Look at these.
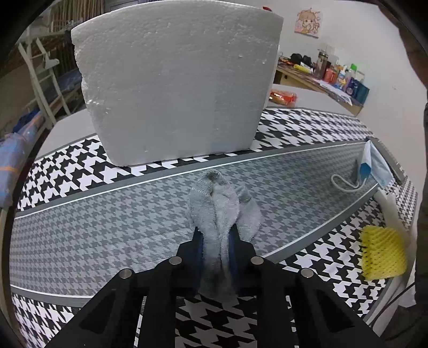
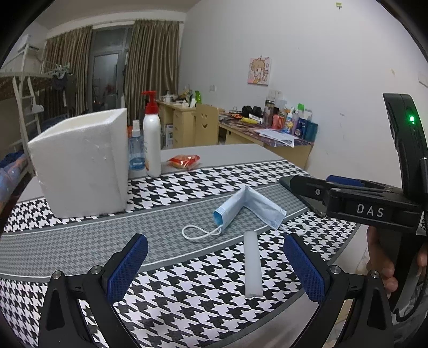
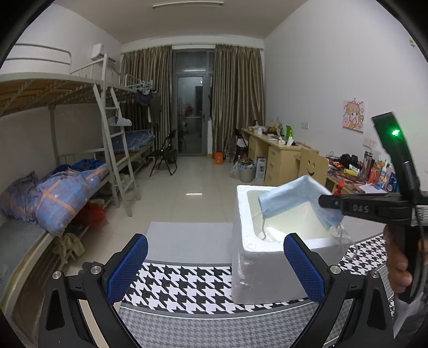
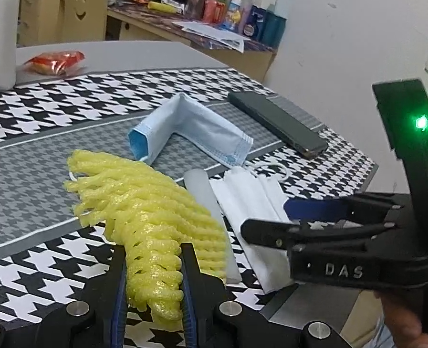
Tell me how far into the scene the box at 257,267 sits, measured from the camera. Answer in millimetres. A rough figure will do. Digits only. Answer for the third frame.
189
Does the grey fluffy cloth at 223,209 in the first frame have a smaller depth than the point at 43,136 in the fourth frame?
yep
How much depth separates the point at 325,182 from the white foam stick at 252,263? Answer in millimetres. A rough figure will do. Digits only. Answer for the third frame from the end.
87
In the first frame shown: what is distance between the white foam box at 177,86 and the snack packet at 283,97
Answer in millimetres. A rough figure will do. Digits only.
283
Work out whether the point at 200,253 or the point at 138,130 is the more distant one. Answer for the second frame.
point at 138,130
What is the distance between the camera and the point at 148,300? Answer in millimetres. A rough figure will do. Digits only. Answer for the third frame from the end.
147
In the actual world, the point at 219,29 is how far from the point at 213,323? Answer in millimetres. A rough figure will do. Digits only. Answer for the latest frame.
1156
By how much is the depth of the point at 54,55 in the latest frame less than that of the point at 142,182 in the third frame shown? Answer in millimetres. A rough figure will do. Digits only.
2178
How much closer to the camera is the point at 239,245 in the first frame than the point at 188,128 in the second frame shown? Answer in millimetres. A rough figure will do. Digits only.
1700
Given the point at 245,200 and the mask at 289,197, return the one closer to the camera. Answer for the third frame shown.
mask at 289,197
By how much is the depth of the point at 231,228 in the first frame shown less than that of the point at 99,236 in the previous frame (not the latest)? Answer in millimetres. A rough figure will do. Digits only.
1186
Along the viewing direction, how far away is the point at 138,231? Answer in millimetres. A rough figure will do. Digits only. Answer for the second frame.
235
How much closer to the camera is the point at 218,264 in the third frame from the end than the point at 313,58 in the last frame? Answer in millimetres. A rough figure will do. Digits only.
906
